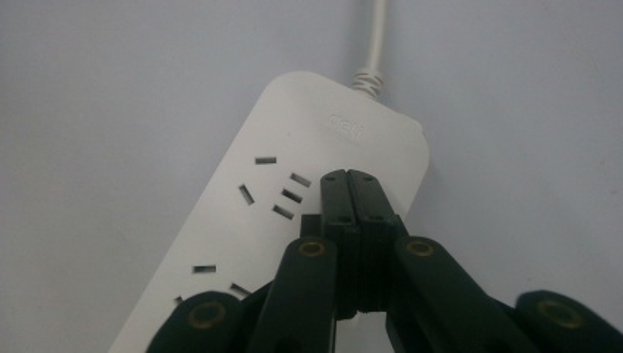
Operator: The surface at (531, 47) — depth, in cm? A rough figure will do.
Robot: 16 centimeters.
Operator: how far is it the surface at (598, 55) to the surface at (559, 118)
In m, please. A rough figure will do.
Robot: 0.04 meters.
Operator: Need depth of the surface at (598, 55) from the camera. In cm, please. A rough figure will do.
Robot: 16 centimeters.
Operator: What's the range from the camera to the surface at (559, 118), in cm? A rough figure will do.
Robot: 16 centimeters.
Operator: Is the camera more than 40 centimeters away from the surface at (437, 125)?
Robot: No.
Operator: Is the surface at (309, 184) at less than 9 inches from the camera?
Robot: Yes.
